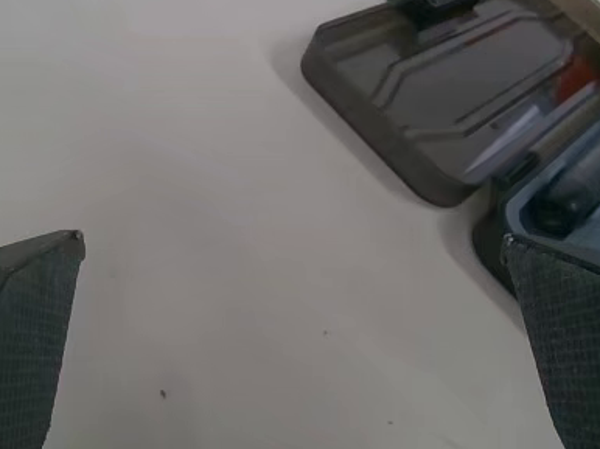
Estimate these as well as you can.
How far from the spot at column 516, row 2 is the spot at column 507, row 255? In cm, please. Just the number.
26.5
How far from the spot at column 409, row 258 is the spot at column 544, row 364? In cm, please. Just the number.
10.8
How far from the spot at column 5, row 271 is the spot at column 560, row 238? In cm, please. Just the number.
18.6
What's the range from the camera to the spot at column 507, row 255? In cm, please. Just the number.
10.6
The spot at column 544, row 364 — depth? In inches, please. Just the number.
3.7
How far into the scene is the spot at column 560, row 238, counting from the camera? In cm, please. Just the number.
21.3
